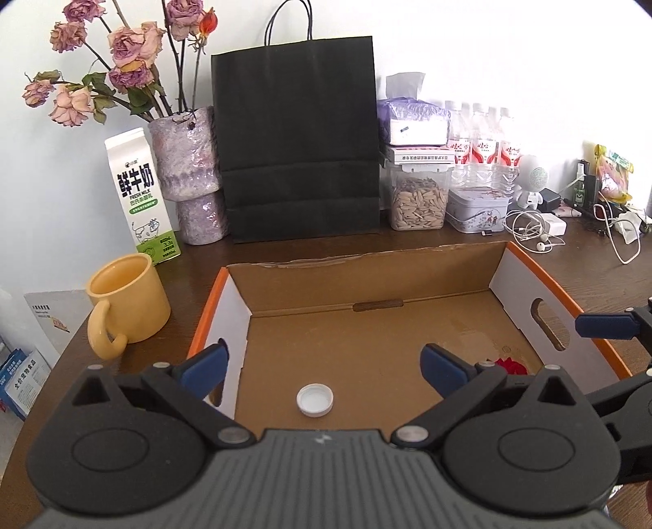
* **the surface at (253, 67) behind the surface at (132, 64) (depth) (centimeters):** 10.7
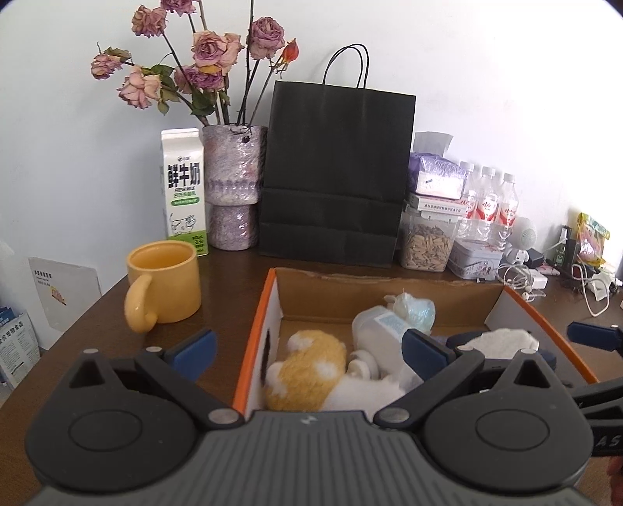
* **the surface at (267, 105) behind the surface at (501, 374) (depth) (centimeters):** 44.8
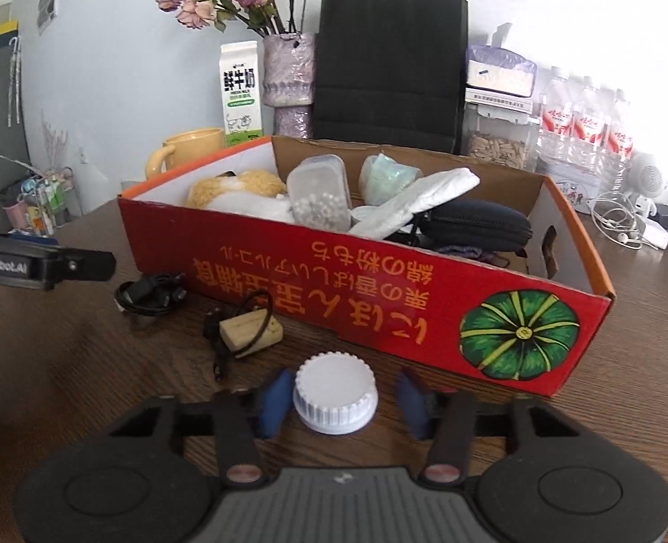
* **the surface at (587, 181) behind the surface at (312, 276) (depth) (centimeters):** 21.5
